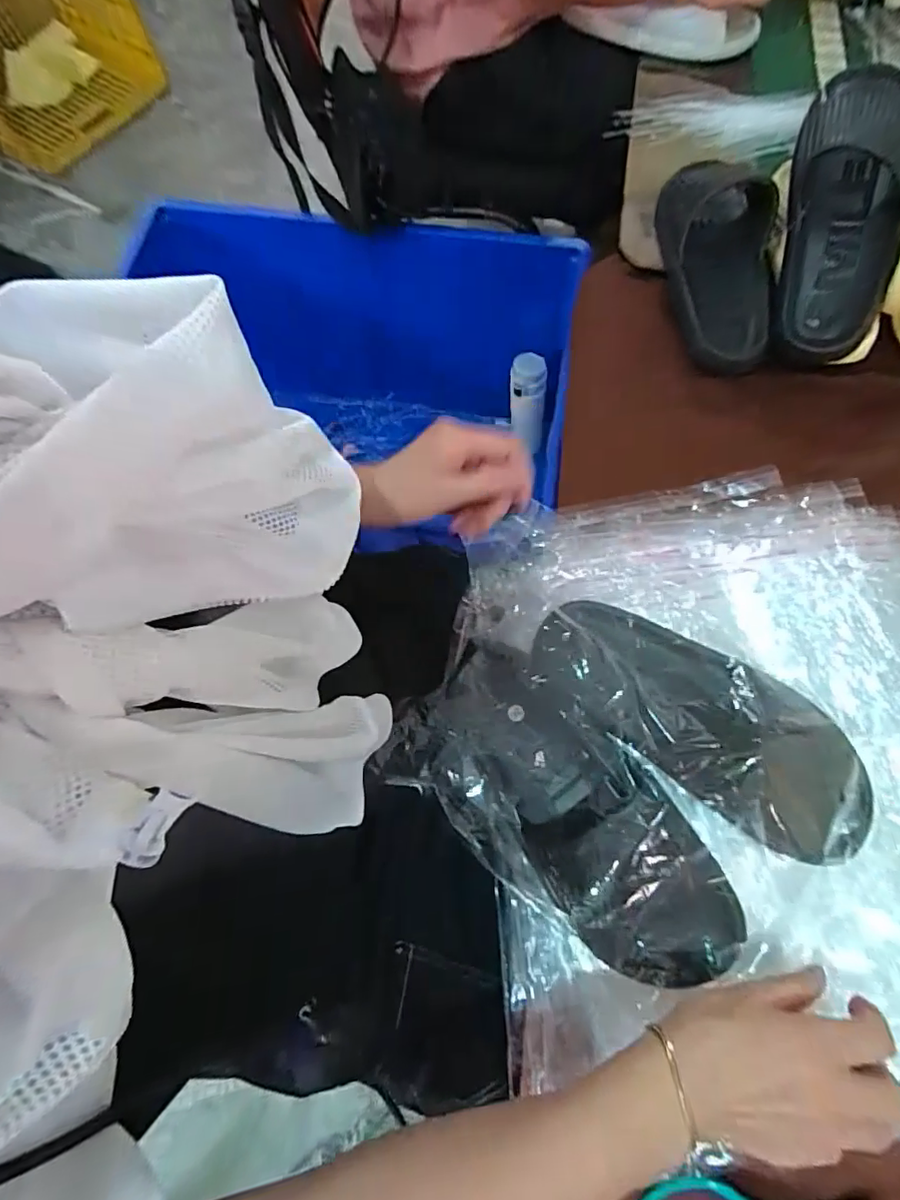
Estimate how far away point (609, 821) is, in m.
0.346
